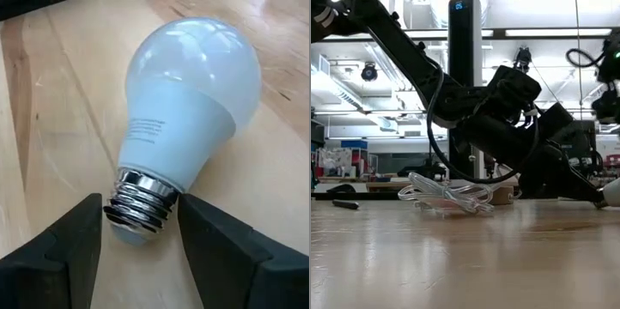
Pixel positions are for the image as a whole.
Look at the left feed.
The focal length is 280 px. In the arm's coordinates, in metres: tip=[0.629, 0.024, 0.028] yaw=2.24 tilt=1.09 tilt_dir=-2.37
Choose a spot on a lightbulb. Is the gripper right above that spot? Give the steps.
Lightbulb: pixel (190, 95)
Spot straight below the gripper: (141, 205)
Gap right in the image ~ 0.023 m
Gap up in the image ~ 0.025 m
Image right, in the arm's axes = (cos(yaw), sin(yaw)) = (cos(2.24), sin(2.24)) = (-0.620, 0.784)
Image up, in the arm's axes = (-sin(yaw), cos(yaw)) = (-0.784, -0.620)
Move = gap right * image right + gap up * image up = 0.023 * (-0.620, 0.784) + 0.025 * (-0.784, -0.620) = (-0.034, 0.003) m
Target = tip + move = (0.629, 0.024) + (-0.034, 0.003) = (0.595, 0.027) m
Distance to move = sqrt((-0.034)**2 + 0.003**2) = 0.034 m
Lined up (within 0.02 m)? 0.034 >= 0.02, so no
